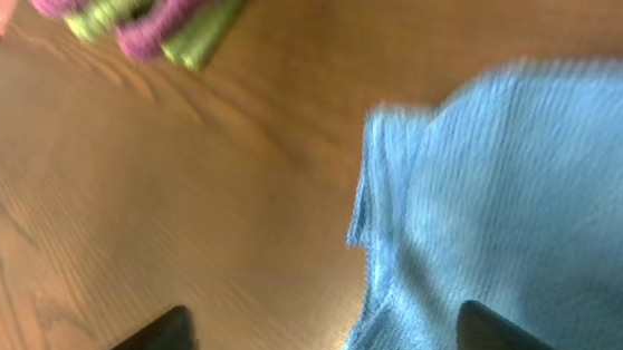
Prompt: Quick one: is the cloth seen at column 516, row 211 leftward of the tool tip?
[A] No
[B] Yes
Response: A

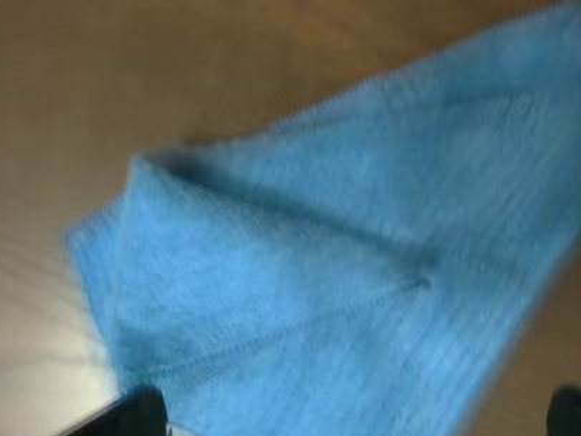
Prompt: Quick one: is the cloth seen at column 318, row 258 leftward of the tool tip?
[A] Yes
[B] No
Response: A

